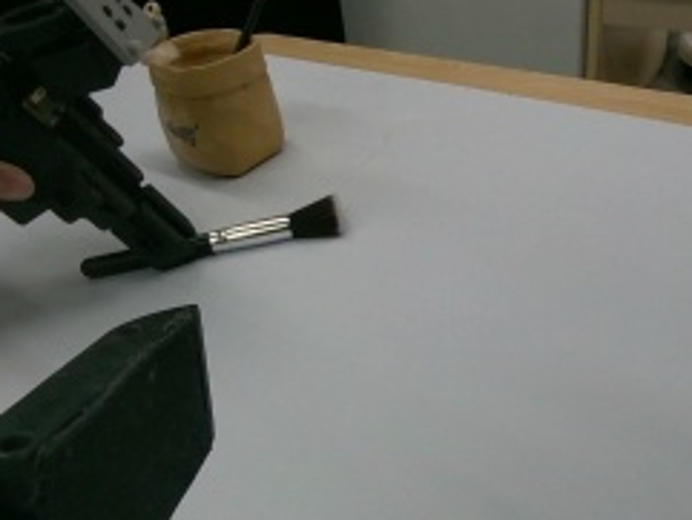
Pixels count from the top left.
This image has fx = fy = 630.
The distance from the brush @ (259, 231) to the cup @ (216, 101) is 10 centimeters.
Based on the photo, the length of the cup @ (216, 101) is estimated at 11 centimeters.
Edge to edge, the cup @ (216, 101) spans 7 centimeters.
